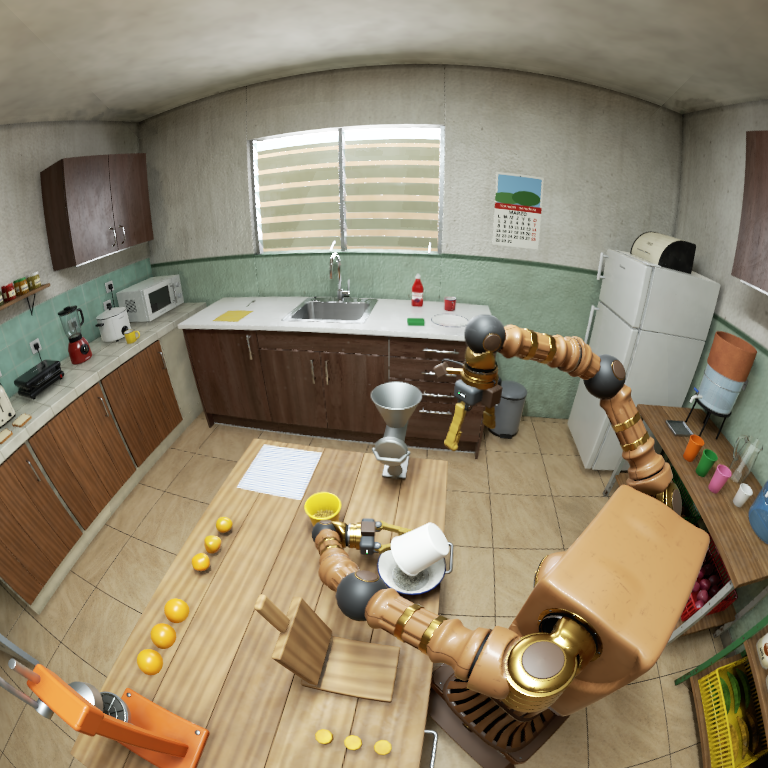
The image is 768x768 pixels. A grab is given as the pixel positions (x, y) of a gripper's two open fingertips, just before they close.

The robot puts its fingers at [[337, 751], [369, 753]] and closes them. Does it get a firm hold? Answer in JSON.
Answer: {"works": false, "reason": "slips"}

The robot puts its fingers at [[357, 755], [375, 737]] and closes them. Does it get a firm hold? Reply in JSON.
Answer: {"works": false, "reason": "slips"}

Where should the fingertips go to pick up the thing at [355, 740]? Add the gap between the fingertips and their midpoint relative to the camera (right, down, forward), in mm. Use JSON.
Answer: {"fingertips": [[344, 752], [361, 734]], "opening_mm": 55, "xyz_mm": [-62, 727, 472]}

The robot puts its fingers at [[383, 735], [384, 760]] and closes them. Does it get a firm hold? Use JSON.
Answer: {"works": true}

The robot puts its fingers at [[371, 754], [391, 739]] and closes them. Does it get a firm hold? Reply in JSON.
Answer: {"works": true}

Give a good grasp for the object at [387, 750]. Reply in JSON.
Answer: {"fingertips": [[369, 749], [396, 746]]}

